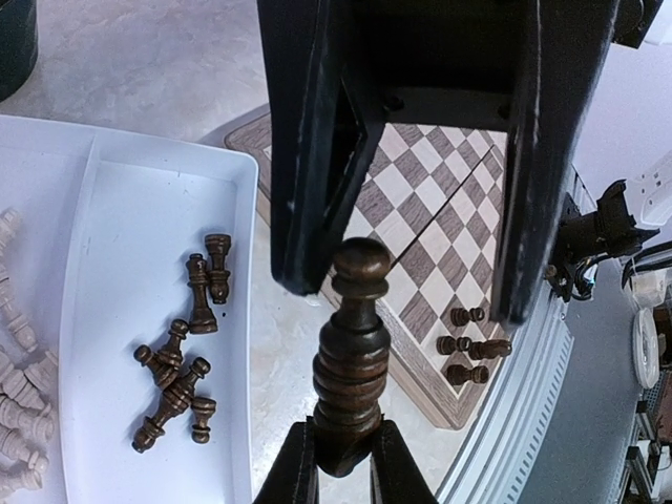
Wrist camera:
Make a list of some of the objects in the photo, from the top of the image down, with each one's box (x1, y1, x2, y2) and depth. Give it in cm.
- wooden chessboard: [225, 113, 507, 429]; 31.7 cm
- white plastic tray: [0, 118, 257, 504]; 21.4 cm
- white chess piece: [24, 351, 58, 394]; 14.8 cm

